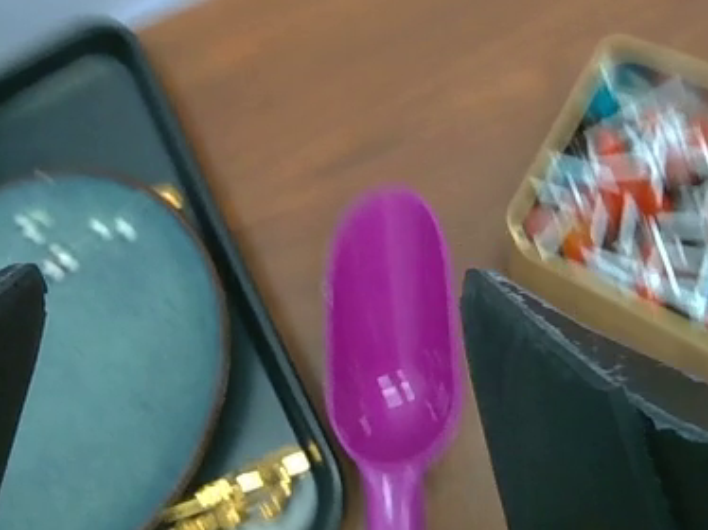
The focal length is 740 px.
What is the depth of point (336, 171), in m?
0.41
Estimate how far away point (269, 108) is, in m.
0.44
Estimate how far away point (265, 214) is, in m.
0.41
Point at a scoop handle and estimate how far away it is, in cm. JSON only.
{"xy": [390, 491], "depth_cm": 29.8}
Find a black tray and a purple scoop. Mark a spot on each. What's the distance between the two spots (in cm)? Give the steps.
Black tray: pixel (80, 106), depth ~ 47.0 cm
Purple scoop: pixel (396, 377), depth ~ 33.9 cm
Offset across the image ~ 22.7 cm
Depth offset = 47.0 - 33.9 = 13.1 cm
Total distance = sqrt(offset across the image**2 + depth offset**2) = sqrt(22.7**2 + 13.1**2) = 26.2 cm
